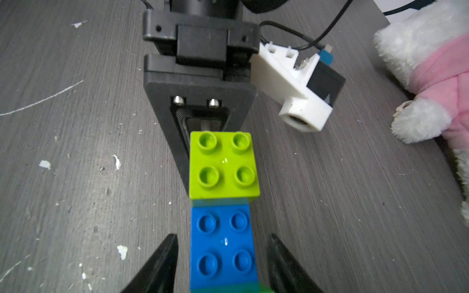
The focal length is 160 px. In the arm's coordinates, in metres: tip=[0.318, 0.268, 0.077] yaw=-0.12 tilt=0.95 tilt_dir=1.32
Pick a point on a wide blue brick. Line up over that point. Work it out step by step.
Wide blue brick: at (222, 244)
Where the gripper would land: (228, 241)
Gap right in the image ≈ -0.006 m
Gap up in the image ≈ -0.001 m
Image right, in the arm's axes = (cos(yaw), sin(yaw)) = (cos(-0.12), sin(-0.12)) = (0.993, -0.120)
Image up, in the arm's axes = (-sin(yaw), cos(yaw)) = (0.120, 0.993)
Move = gap right * image right + gap up * image up = -0.006 * (0.993, -0.120) + (-0.001) * (0.120, 0.993) = (-0.006, 0.000) m
New position = tip + move = (0.318, 0.268) + (-0.006, 0.000) = (0.312, 0.268) m
Distance to move = sqrt((-0.006)^2 + 0.000^2) = 0.006 m
Lined up already (within 0.02 m)? 0.006 < 0.02, so yes
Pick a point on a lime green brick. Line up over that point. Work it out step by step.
Lime green brick: at (223, 182)
Where the gripper would land: (228, 241)
Gap right in the image ≈ -0.008 m
Gap up in the image ≈ 0.023 m
Image right, in the arm's axes = (cos(yaw), sin(yaw)) = (cos(-0.12), sin(-0.12)) = (0.993, -0.120)
Image up, in the arm's axes = (-sin(yaw), cos(yaw)) = (0.120, 0.993)
Move = gap right * image right + gap up * image up = -0.008 * (0.993, -0.120) + 0.023 * (0.120, 0.993) = (-0.005, 0.024) m
New position = tip + move = (0.318, 0.268) + (-0.005, 0.024) = (0.313, 0.292) m
Distance to move = sqrt((-0.005)^2 + 0.024^2) = 0.025 m
Lined up already (within 0.02 m)? 0.025 >= 0.02, so no
